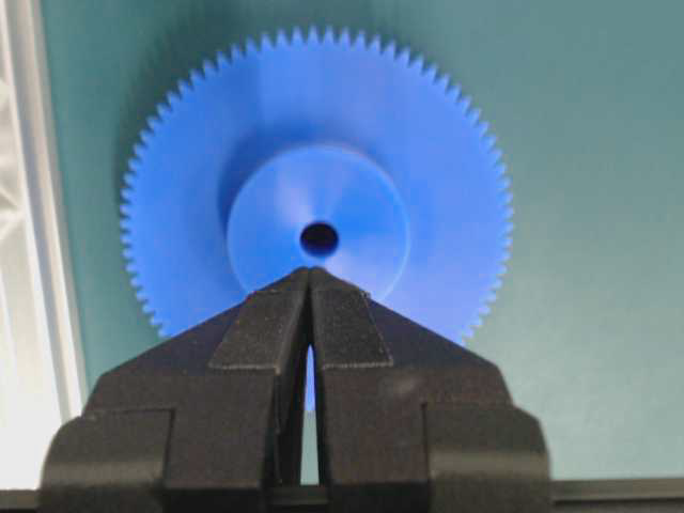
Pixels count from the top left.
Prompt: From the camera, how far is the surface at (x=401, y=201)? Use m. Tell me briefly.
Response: About 0.219m.

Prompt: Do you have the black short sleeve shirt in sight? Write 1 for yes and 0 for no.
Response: 0

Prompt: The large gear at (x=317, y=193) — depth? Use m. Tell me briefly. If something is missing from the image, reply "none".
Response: Its depth is about 0.217m.

